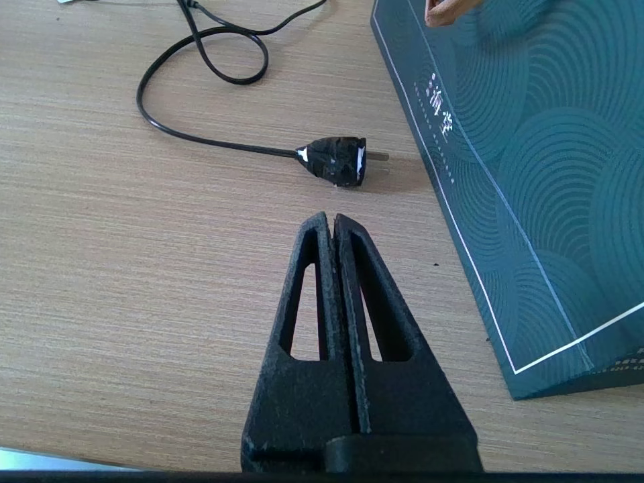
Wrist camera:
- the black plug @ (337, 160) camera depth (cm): 27
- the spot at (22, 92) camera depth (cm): 30
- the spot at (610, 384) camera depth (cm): 23
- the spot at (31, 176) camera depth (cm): 27
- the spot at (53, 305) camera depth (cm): 23
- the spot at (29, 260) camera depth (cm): 24
